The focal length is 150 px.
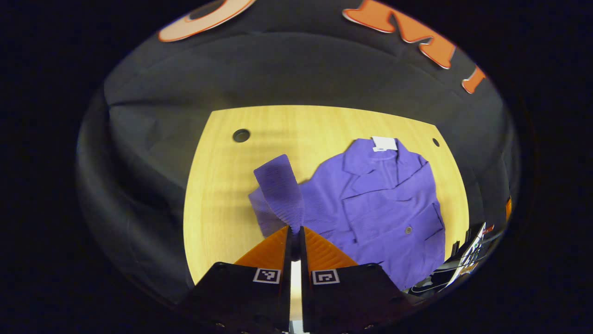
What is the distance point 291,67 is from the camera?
0.939 feet

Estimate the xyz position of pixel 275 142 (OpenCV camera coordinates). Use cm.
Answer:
(-5.9, -8.6, 39.9)

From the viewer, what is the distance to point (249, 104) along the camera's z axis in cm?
42.4

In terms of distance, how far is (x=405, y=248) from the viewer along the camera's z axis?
26.4cm

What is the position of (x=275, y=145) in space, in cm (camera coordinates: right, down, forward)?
(-6.0, -7.6, 39.4)

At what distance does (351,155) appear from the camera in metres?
0.386

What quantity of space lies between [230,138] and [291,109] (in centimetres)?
22.7

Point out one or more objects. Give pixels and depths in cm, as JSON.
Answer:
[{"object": "wooden table", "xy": [223, 185], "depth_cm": 33.2}, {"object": "white label", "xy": [384, 143], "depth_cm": 42.0}, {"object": "purple garment", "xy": [384, 208], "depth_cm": 31.5}]

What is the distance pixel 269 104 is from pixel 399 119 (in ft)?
1.762

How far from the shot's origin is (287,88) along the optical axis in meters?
0.370

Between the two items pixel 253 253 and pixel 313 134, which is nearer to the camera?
pixel 253 253

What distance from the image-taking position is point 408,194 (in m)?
0.338

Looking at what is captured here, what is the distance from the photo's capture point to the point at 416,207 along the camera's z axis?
1.037 ft

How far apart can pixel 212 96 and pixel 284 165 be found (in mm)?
398

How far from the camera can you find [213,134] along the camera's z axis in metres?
0.400

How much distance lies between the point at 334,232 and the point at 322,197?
0.305ft

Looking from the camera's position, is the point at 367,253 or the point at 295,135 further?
the point at 295,135

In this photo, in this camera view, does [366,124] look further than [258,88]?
Yes
